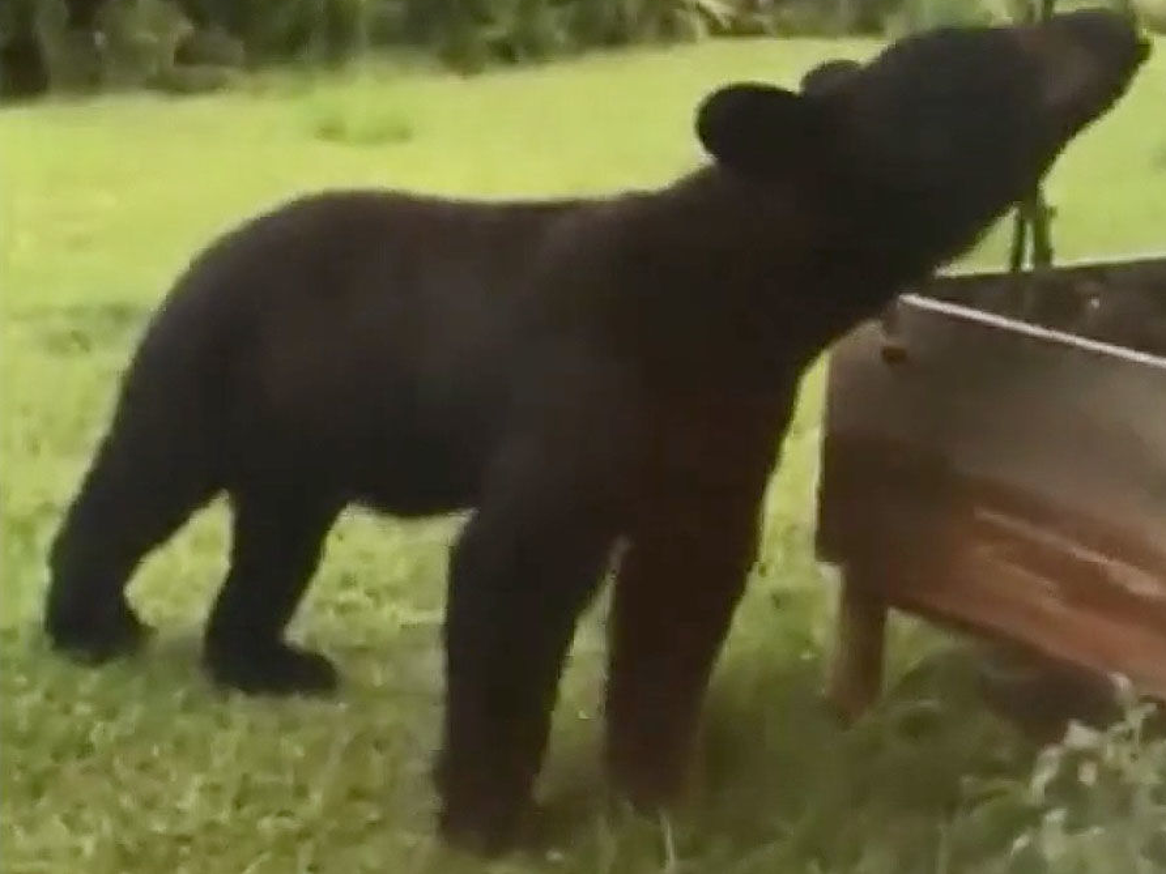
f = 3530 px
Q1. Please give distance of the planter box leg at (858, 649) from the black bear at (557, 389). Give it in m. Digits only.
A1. 0.62

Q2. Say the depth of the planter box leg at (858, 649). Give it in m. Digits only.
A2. 4.33

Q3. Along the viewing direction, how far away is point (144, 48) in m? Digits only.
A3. 3.98

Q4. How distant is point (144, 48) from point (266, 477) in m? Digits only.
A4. 0.50

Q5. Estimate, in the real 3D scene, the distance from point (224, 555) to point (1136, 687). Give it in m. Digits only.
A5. 1.08

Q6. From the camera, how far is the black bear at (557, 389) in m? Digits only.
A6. 3.93

